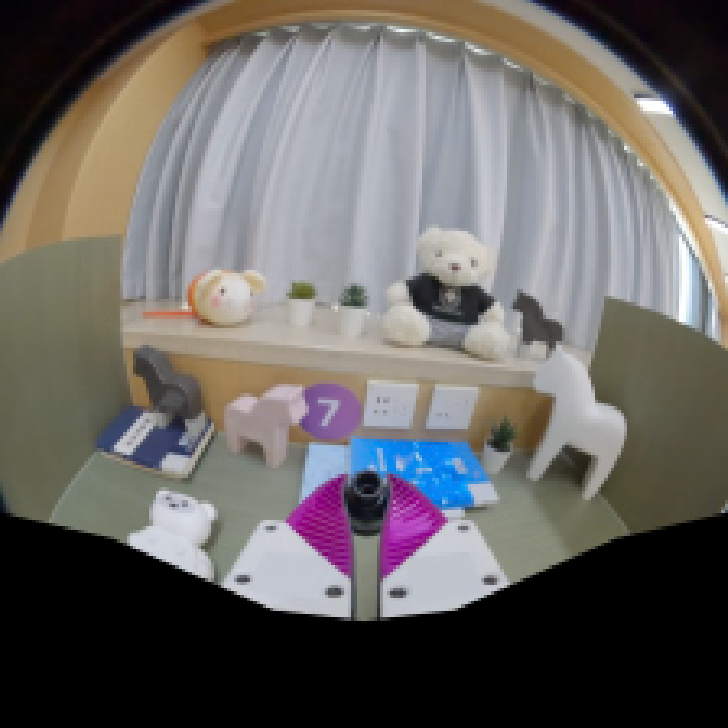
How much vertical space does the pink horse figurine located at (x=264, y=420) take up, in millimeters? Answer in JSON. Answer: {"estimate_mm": 145}
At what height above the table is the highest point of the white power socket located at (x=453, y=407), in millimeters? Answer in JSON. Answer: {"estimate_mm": 144}
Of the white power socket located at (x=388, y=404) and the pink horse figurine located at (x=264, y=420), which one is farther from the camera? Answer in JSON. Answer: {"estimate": "white power socket"}
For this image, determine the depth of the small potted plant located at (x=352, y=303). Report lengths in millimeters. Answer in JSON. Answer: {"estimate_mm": 531}
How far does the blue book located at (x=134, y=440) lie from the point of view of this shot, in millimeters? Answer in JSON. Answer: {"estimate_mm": 371}
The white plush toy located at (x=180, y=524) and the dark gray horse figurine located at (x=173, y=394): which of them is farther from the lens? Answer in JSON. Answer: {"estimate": "dark gray horse figurine"}
